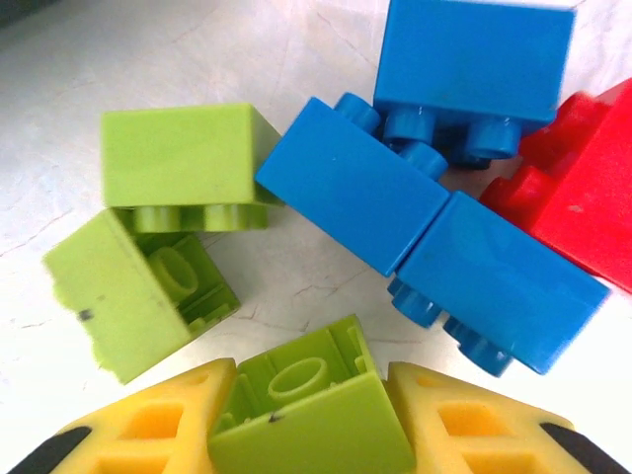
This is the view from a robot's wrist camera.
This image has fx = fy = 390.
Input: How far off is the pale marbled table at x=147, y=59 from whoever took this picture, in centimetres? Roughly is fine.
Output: 11 cm
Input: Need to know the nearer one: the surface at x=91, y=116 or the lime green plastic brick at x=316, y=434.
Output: The lime green plastic brick at x=316, y=434
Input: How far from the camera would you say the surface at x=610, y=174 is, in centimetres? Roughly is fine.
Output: 7 cm
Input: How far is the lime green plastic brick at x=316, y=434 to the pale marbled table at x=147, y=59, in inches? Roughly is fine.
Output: 4 in
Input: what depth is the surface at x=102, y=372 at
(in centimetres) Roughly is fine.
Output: 11 cm
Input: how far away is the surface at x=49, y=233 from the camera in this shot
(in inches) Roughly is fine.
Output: 4 in
